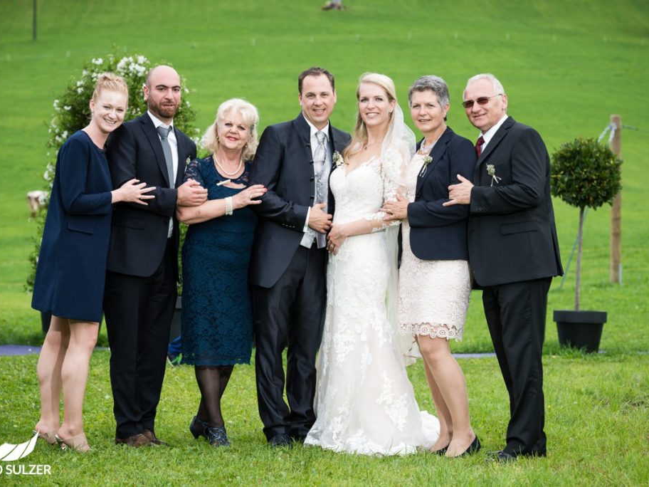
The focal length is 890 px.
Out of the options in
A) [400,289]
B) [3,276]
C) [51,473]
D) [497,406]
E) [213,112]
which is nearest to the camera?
[51,473]

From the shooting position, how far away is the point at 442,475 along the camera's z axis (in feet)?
17.2

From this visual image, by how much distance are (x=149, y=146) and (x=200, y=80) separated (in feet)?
132

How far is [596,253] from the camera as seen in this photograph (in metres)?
25.9

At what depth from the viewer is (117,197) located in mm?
6049

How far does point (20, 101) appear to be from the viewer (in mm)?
44346

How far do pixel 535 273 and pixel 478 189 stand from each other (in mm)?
668

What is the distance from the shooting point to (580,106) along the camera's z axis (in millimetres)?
43863

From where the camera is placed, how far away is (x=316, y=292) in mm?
6621

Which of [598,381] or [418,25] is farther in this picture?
[418,25]

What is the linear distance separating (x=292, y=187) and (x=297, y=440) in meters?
1.85

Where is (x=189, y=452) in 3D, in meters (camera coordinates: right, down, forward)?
(-0.92, 1.43, 6.09)

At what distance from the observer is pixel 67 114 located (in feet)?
41.5

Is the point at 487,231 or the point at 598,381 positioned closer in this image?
the point at 487,231

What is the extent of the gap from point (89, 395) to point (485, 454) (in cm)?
416

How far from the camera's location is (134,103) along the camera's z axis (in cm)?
1214

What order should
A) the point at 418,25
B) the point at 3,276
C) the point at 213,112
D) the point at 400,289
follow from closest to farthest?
the point at 400,289
the point at 3,276
the point at 213,112
the point at 418,25

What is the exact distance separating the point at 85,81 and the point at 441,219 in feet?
26.2

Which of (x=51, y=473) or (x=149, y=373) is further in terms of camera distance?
(x=149, y=373)

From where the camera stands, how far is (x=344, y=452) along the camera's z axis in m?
6.16

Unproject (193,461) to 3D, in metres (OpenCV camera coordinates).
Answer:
(-0.86, 1.42, 5.79)

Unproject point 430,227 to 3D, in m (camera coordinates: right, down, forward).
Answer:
(0.73, -0.11, 6.11)

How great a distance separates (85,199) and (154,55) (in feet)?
146
